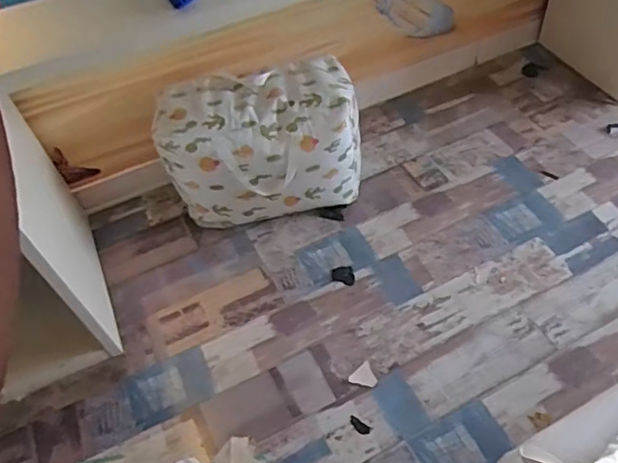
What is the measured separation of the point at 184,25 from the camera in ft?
6.00

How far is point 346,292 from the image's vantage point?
1.75 m

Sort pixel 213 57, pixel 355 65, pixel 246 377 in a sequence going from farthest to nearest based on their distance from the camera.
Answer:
pixel 355 65, pixel 213 57, pixel 246 377

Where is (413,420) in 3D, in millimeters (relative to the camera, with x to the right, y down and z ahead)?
(283, 512, 1451)

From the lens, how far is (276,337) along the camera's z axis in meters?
1.68

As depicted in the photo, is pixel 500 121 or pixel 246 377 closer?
pixel 246 377

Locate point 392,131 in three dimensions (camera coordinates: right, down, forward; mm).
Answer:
(349, -417, 2240)

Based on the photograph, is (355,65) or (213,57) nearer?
(213,57)

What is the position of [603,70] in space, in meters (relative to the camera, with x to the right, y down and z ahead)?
(1.247, -0.683, 2.220)

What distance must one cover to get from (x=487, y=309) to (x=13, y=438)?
4.629 ft

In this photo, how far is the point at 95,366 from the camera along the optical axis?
65.83 inches

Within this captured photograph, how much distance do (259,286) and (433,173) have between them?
802 mm

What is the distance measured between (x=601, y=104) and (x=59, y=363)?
222.7cm

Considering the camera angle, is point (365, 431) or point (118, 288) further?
point (118, 288)

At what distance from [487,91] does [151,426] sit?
5.997ft

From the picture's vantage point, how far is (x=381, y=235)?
1.88m

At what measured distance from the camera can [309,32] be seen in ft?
6.81

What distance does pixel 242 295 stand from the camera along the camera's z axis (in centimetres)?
181.5

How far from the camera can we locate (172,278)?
1868 mm

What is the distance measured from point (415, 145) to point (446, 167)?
174 mm

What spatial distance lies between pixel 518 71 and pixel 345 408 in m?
1.68

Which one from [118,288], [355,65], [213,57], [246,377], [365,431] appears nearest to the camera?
[365,431]

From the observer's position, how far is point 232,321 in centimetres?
174.6
